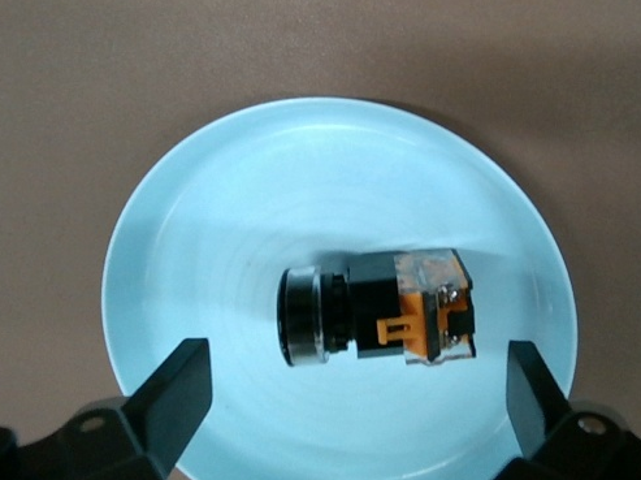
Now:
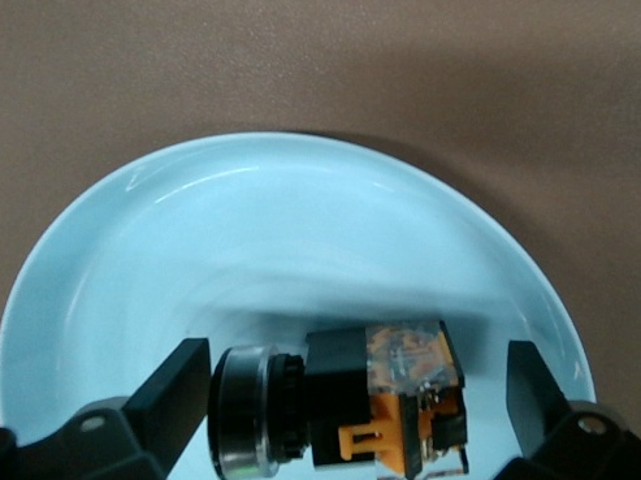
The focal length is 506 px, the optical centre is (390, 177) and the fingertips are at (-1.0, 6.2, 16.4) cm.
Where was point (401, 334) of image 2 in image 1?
[421, 258]
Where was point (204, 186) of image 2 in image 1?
[263, 144]
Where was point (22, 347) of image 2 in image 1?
[120, 276]
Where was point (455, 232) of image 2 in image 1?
[467, 179]
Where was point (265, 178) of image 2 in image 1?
[312, 137]
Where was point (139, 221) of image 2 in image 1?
[209, 174]
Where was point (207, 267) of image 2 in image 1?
[265, 210]
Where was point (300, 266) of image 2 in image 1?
[342, 206]
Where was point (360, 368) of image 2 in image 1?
[392, 278]
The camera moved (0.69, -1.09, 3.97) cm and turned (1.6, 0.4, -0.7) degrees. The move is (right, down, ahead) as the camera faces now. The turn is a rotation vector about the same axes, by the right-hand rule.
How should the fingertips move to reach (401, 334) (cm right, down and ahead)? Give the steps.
In image 1: (421, 258)
Lens distortion: small
Corrected for the turn = (421, 258) rotated by (-1.6, -0.4, 0.7) degrees = (417, 273)
Shift in y = 273 - 334 = -61 px
Pixels from centre = 273 - 177 = 96 px
Depth = (focal length * move down - pixels from centre * move ahead) / shift = (506 * (-1.09) - 96 * 3.97) / (-61) = (-551.54 - 381.12) / (-61) = -932.66 / (-61) = 15.3 cm
Right of the camera = (x - centre x) * depth / focal length = (401 - 390) * 15.3 / 506 = 0.3 cm
Down from the camera = (y - centre y) * depth / focal length = (334 - 177) * 15.3 / 506 = 4.7 cm
From the fingertips = (right, down, depth) - fingertips = (0.3, 4.7, 15.3) - (-1.0, 6.2, 16.4) = (1.3, -1.5, -1.1) cm
Would closing now pinch that exact spot? maybe
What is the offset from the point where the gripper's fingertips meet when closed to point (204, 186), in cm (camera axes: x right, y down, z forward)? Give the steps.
In image 1: (263, 144)
Lens distortion: small
Corrected for the turn = (263, 144) rotated by (-1.6, -0.4, 0.7) degrees = (260, 157)
Shift in x = 260 - 204 = 56 px
Pixels from centre = 260 - 390 = -130 px
Depth = (focal length * move right - pixels from centre * move ahead) / shift = (506 * 0.69 - (-130) * 3.97) / 56 = (349.14 - (-516.1)) / 56 = 865.24 / 56 = 15.5 cm
Right of the camera = (x - centre x) * depth / focal length = (204 - 390) * 15.5 / 506 = -5.7 cm
Down from the camera = (y - centre y) * depth / focal length = (186 - 177) * 15.5 / 506 = 0.3 cm
From the fingertips = (right, down, depth) - fingertips = (-5.7, 0.3, 15.5) - (-1.0, 6.2, 16.4) = (-4.7, -5.9, -0.9) cm
Would closing now pinch that exact spot? no
